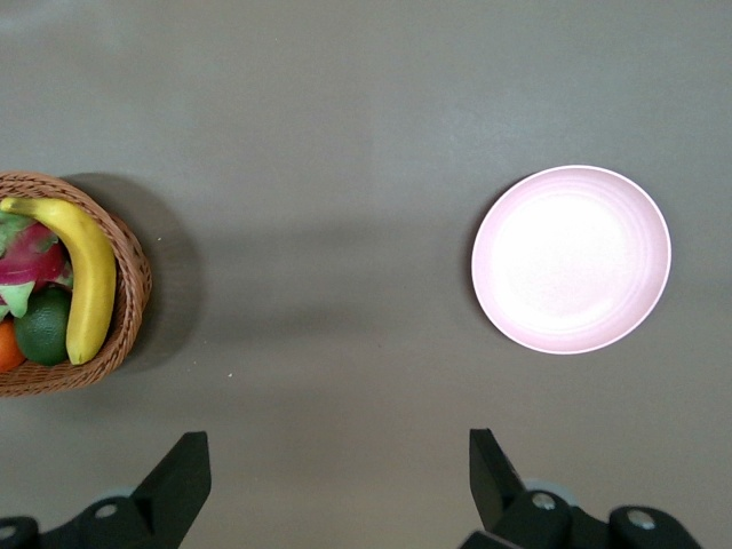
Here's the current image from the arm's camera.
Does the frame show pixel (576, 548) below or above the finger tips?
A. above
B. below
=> B. below
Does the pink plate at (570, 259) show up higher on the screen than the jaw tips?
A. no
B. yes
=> B. yes
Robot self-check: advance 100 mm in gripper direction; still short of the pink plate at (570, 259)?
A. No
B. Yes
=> B. Yes
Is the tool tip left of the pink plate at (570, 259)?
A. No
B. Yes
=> B. Yes
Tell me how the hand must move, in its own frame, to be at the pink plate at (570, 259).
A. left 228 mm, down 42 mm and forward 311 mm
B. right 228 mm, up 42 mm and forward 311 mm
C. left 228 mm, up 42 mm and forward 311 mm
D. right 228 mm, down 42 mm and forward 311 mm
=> B. right 228 mm, up 42 mm and forward 311 mm
